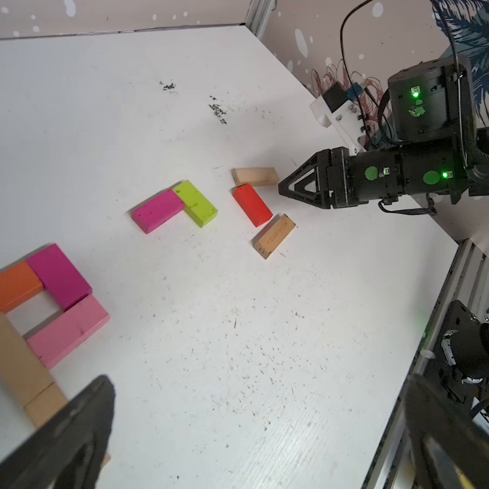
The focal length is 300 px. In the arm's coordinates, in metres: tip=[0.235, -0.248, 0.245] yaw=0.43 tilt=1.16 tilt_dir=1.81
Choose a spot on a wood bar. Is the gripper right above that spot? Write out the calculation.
Wood bar: pixel (10, 356)
Where the gripper would land: (156, 435)
Gap right in the image ≈ -0.129 m
Gap up in the image ≈ 0.046 m
Image right, in the arm's axes = (cos(yaw), sin(yaw)) = (cos(0.43), sin(0.43)) = (0.909, 0.417)
Image up, in the arm's axes = (-sin(yaw), cos(yaw)) = (-0.417, 0.909)
Move = gap right * image right + gap up * image up = -0.129 * (0.909, 0.417) + 0.046 * (-0.417, 0.909) = (-0.136, -0.012) m
Goal = tip + move = (0.235, -0.248) + (-0.136, -0.012) = (0.099, -0.260) m
Length of the move = sqrt((-0.136)^2 + (-0.012)^2) = 0.137 m
Lined up (within 0.02 m)? 0.137 >= 0.02, so no
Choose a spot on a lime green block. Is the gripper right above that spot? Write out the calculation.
Lime green block: pixel (196, 203)
Where the gripper would land: (156, 435)
Gap right in the image ≈ 0.001 m
Gap up in the image ≈ 0.238 m
Image right, in the arm's axes = (cos(yaw), sin(yaw)) = (cos(0.43), sin(0.43)) = (0.909, 0.417)
Image up, in the arm's axes = (-sin(yaw), cos(yaw)) = (-0.417, 0.909)
Move = gap right * image right + gap up * image up = 0.001 * (0.909, 0.417) + 0.238 * (-0.417, 0.909) = (-0.098, 0.217) m
Goal = tip + move = (0.235, -0.248) + (-0.098, 0.217) = (0.137, -0.031) m
Length of the move = sqrt((-0.098)^2 + 0.217^2) = 0.238 m
Lined up (within 0.02 m)? 0.238 >= 0.02, so no
